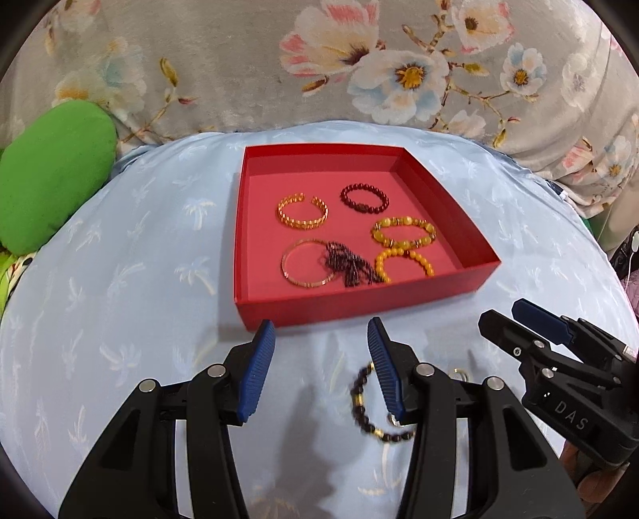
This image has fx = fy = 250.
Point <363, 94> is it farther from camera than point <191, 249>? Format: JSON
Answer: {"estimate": true}
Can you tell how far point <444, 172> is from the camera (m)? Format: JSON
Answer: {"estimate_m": 0.385}
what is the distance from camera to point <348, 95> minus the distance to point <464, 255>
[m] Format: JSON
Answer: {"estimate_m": 0.174}
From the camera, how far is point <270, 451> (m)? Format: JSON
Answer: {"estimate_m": 0.129}
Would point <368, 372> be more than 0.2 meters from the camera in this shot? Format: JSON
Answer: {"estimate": false}
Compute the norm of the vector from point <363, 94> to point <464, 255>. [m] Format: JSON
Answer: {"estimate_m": 0.384}
